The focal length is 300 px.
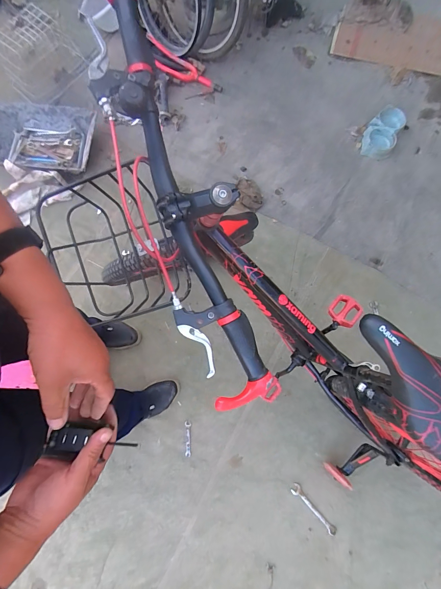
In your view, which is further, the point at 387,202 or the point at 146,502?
the point at 387,202

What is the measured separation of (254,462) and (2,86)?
1.993 metres

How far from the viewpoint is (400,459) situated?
30.47 inches

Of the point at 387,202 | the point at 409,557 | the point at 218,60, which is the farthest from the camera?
the point at 218,60

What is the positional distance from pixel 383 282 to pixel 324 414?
0.547 metres

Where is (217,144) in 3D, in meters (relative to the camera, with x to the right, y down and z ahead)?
(-0.013, -0.667, 1.321)

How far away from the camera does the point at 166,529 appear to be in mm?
972

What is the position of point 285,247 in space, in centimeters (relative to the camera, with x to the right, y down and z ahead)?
(26.6, -19.1, 121.1)

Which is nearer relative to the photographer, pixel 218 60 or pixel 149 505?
pixel 149 505

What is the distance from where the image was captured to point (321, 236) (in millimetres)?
1209

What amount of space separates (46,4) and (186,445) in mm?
2237

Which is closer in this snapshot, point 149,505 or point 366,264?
point 149,505

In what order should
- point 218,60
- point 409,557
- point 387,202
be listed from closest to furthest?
point 409,557, point 387,202, point 218,60

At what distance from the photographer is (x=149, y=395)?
40.91 inches

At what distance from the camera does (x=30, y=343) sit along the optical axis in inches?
11.84

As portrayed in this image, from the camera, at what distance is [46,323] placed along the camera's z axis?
0.302 metres

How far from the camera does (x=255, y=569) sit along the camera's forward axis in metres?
0.942

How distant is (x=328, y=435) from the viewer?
1.040 m

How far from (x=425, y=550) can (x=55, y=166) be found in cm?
194.4

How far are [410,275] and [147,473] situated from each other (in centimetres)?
120.7

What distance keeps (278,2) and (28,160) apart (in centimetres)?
127.1

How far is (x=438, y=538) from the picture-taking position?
0.949 meters

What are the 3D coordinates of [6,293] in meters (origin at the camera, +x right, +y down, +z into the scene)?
(-0.209, -0.001, 0.290)
